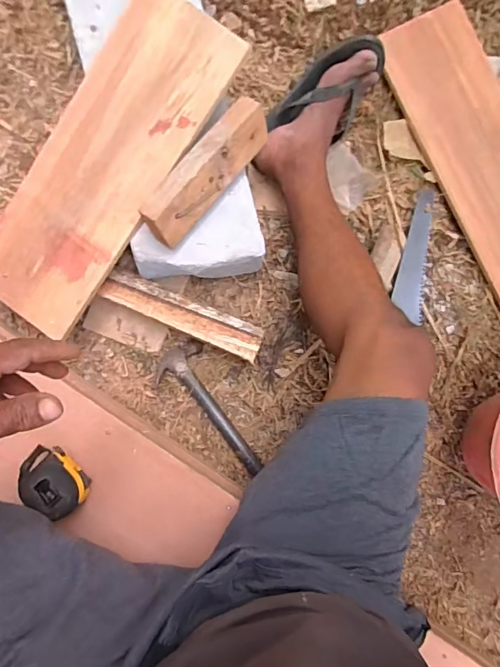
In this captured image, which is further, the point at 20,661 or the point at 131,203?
the point at 131,203

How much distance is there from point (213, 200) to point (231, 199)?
37 millimetres

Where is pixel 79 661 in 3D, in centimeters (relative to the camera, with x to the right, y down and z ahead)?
(-14.4, 27.4, 32.2)

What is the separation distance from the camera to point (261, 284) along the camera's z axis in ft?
2.681

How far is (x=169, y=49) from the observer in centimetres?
72.2

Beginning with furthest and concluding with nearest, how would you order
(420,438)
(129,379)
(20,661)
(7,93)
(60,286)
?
(7,93) > (129,379) > (60,286) > (420,438) > (20,661)

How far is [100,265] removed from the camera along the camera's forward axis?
69.6 cm

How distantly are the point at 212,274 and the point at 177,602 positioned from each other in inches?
19.73

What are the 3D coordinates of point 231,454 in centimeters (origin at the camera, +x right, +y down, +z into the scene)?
(-3.3, 21.9, 74.8)

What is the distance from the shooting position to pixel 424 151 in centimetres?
90.0

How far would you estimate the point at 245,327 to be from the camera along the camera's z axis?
28.96 inches

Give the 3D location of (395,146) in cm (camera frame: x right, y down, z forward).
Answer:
(28.6, -35.3, 94.5)

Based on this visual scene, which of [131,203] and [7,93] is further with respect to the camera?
[7,93]

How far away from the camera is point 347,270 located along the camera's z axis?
0.645 meters

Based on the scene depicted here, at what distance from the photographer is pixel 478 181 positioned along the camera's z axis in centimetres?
89.7

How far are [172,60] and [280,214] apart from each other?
27.6 cm

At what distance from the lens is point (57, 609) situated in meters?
0.338

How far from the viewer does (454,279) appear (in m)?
0.867

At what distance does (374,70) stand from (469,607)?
0.942 m

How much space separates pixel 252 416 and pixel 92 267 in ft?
1.152

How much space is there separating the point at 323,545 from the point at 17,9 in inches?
39.97

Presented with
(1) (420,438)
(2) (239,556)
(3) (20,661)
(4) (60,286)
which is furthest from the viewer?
(4) (60,286)

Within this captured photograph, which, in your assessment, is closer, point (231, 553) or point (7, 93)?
point (231, 553)
